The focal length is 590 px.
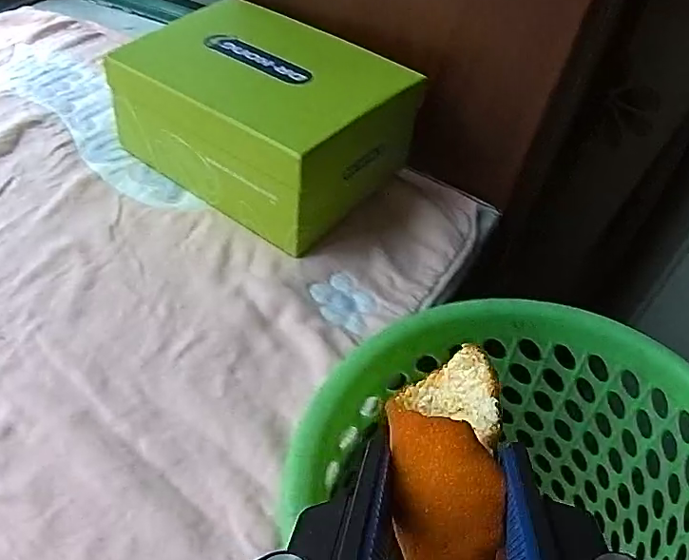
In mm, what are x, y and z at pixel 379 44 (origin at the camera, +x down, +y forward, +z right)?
(-189, 443, 23)

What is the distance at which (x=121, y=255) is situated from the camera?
0.376m

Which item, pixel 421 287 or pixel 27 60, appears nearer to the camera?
pixel 421 287

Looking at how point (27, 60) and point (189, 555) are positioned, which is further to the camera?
point (27, 60)

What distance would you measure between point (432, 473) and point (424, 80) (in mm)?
349

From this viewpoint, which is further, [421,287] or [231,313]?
[421,287]

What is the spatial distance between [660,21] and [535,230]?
363mm

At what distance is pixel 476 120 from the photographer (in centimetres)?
44.0

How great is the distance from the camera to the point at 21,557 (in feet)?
0.748

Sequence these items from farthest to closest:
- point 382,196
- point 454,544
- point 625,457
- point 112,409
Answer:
point 382,196 → point 625,457 → point 112,409 → point 454,544

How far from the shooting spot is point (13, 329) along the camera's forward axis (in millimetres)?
321

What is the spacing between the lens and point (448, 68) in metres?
0.426

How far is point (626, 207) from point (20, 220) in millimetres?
733

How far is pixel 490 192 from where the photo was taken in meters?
0.469

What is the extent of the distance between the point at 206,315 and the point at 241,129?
0.114 metres

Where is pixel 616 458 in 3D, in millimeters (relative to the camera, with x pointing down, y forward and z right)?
(123, 358, 184)

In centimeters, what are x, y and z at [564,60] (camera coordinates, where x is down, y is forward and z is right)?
(-15.9, 37.6, 15.1)

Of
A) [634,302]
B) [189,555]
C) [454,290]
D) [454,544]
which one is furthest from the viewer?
[634,302]

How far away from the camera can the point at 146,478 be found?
0.270 m

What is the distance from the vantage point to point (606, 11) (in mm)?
354

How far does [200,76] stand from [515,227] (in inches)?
12.25

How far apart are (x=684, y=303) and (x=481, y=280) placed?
1.151 ft

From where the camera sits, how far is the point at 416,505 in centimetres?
11.1
